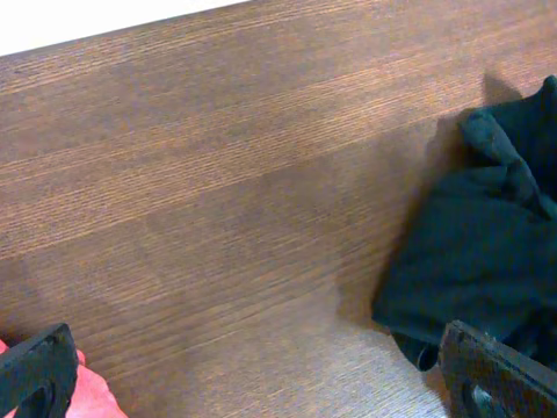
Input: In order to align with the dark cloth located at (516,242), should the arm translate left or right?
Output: right
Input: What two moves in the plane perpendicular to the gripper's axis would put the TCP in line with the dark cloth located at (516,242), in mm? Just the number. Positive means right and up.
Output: [188, -70]
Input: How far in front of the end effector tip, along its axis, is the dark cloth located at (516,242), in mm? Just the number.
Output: 165
